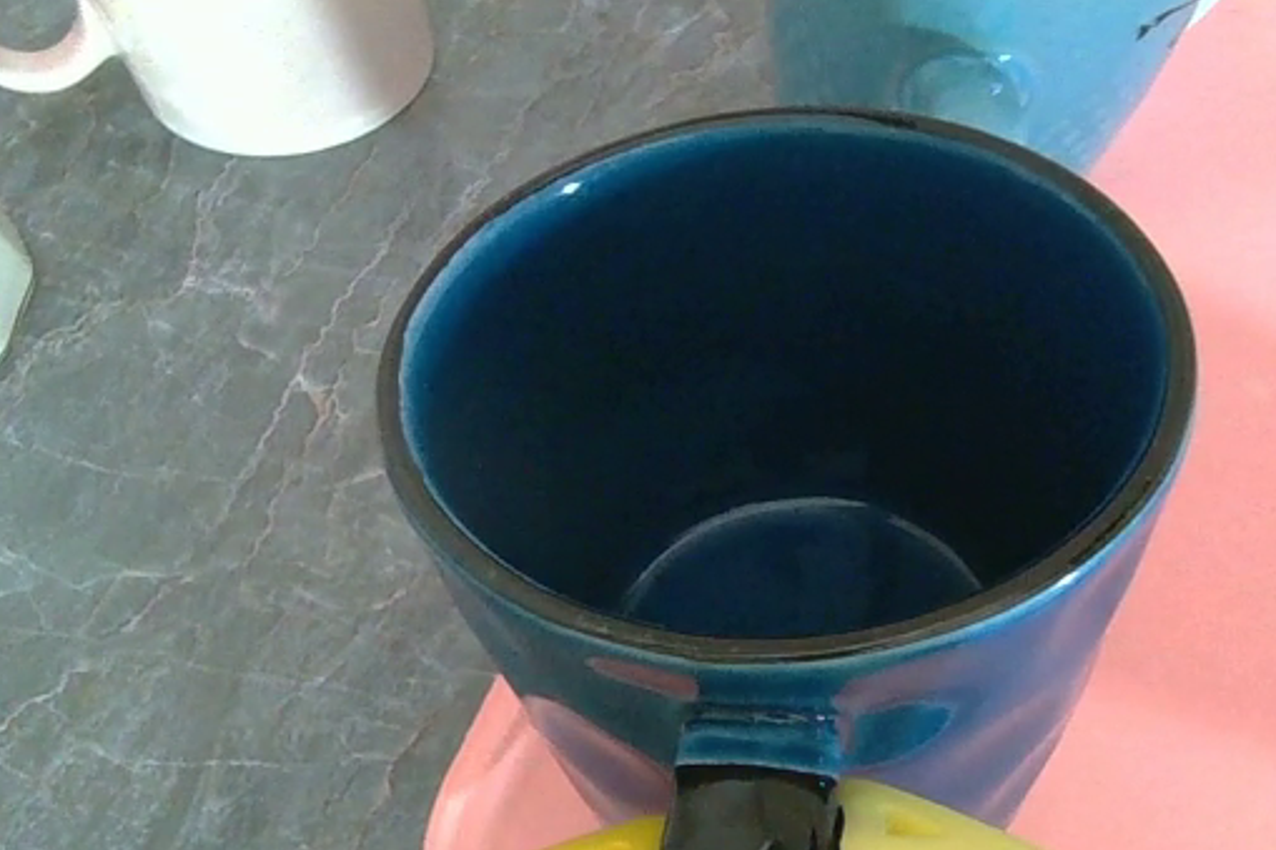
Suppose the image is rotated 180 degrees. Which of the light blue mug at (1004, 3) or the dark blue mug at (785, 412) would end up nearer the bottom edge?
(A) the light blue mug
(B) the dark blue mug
(A) the light blue mug
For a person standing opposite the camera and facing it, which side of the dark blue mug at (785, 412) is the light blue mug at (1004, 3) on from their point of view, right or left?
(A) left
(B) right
(A) left
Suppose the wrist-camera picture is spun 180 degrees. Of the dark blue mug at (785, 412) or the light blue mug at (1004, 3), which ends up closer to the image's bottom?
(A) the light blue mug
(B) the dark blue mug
(A) the light blue mug
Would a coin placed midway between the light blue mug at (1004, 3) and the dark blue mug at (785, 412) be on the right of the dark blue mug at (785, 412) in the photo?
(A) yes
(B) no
(A) yes
